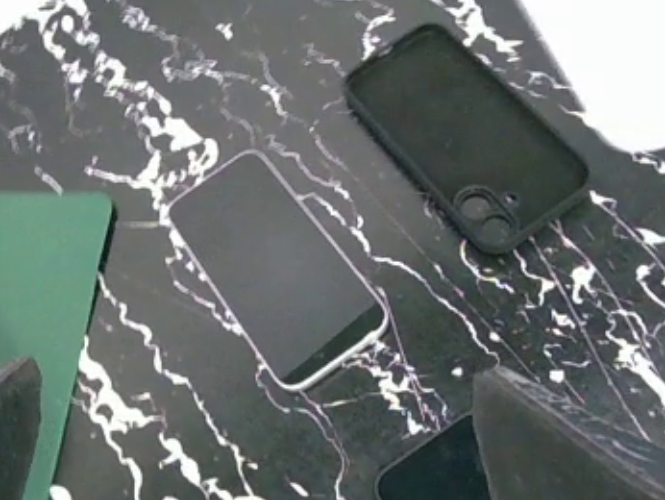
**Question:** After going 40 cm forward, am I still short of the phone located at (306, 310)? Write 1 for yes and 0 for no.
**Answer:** 0

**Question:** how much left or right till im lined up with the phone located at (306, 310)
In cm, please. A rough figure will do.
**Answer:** Estimate: 2 cm right.

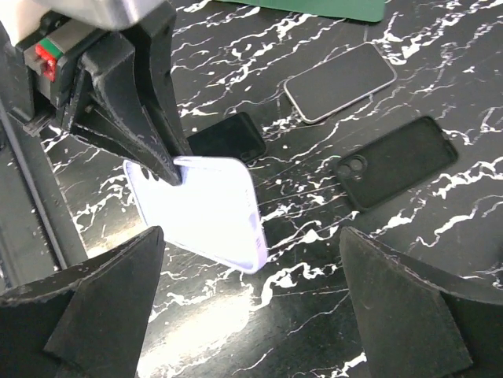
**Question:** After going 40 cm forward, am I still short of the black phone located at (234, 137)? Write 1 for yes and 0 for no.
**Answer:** 0

